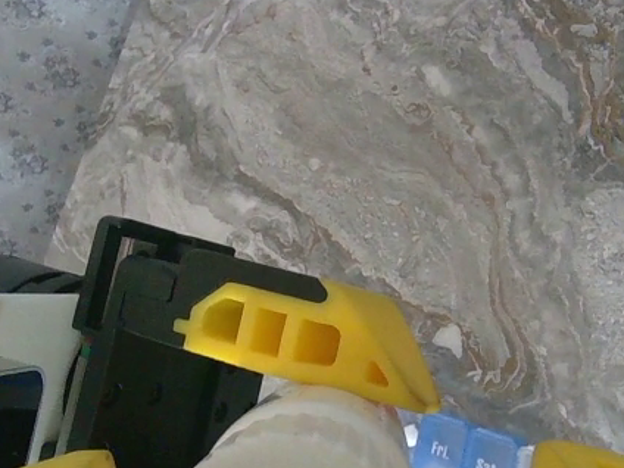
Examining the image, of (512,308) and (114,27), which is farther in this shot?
(114,27)

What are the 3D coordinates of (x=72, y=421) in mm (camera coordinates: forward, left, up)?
(160, 67, -53)

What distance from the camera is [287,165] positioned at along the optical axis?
1.573 ft

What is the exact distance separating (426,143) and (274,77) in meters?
0.174

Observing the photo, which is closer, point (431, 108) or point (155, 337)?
point (155, 337)

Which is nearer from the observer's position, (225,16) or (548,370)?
(548,370)

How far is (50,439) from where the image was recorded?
161mm

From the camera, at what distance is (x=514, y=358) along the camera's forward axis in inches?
13.06

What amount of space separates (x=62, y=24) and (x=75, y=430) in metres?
0.664

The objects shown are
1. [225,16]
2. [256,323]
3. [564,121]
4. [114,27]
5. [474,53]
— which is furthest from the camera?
[114,27]

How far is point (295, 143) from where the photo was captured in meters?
0.478

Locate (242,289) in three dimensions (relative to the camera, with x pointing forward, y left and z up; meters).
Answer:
(0.143, 0.017, -0.014)

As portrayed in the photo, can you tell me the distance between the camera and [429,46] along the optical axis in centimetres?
41.5

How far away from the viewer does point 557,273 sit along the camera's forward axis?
327 mm

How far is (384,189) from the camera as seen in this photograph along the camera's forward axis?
414mm

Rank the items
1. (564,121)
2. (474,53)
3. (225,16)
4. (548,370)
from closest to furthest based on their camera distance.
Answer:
1. (548,370)
2. (564,121)
3. (474,53)
4. (225,16)

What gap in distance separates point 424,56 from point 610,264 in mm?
196

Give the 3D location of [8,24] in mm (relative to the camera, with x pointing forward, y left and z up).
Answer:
(657, 344, 237)

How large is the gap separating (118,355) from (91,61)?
670 millimetres

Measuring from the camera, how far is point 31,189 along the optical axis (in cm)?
73.3

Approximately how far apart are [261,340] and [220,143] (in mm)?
419

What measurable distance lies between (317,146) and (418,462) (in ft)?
0.818

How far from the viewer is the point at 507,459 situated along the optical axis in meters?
0.300
